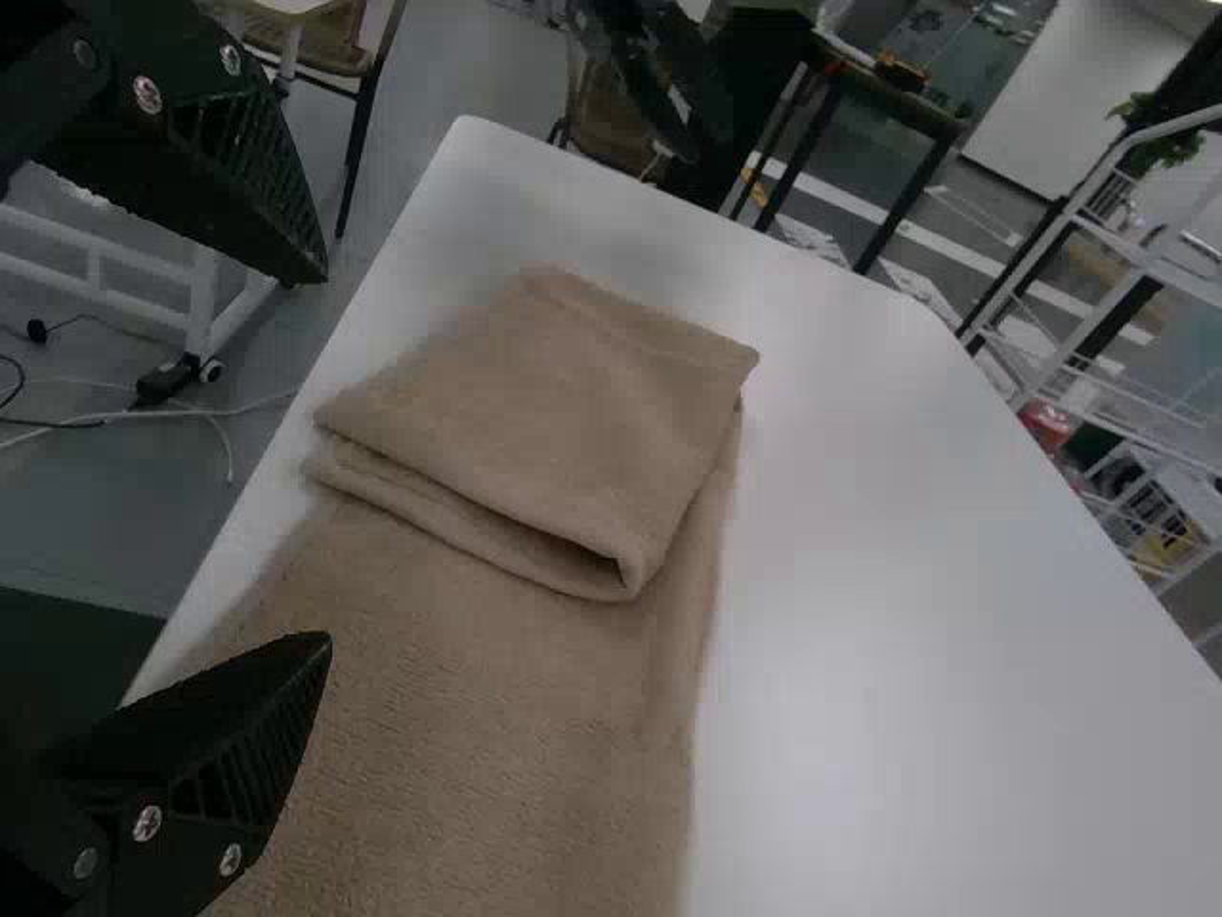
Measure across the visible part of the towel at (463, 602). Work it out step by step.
Actual size ≈ 17.2 cm
Edge pixels: (266, 573), (706, 638)
Apparent size = √((706 - 266)² + (638 - 573)²) = 445 px
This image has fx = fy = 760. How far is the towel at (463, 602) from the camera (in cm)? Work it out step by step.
Depth = focal length · actual size / apparent size = 760 · 17.2 / 445 = 29.4 cm
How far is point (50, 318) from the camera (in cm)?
142.7
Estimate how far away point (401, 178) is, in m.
2.587
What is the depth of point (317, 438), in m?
0.335
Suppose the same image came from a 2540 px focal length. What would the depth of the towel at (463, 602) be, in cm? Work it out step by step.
Depth = focal length · actual size / apparent size = 2540 · 17.2 / 445 = 98.2 cm
